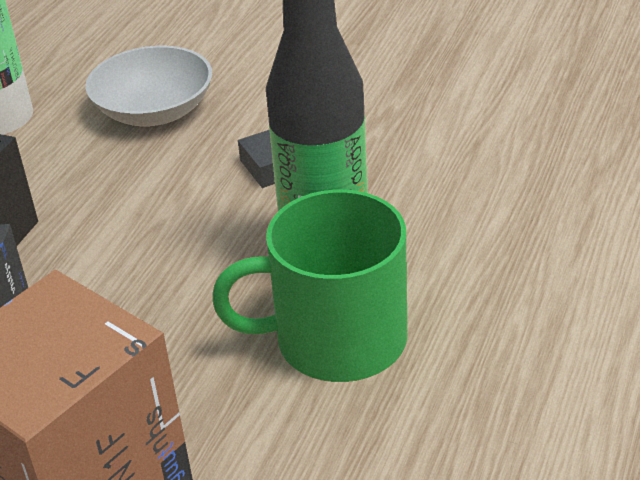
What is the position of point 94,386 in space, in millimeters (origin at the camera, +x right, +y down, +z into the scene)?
(-89, 58, 455)

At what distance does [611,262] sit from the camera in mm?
776

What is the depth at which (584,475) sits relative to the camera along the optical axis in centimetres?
64.2

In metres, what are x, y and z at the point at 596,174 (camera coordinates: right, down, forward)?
(0.203, -0.048, 0.852)

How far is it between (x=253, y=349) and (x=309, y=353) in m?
0.050

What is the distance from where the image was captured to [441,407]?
2.251 feet

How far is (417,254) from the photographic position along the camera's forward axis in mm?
794

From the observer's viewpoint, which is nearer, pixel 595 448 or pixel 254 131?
pixel 595 448

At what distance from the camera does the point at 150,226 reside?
2.738ft

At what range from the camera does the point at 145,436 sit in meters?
0.495

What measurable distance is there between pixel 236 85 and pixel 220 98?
2.3 centimetres

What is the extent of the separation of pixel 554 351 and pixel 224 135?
335mm

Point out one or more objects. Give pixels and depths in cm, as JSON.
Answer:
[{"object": "mug", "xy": [330, 308], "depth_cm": 66.8}]

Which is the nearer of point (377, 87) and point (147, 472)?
point (147, 472)

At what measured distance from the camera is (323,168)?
0.712 meters

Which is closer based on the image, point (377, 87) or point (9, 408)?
point (9, 408)

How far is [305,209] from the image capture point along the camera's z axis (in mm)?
716

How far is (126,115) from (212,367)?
26.3 centimetres
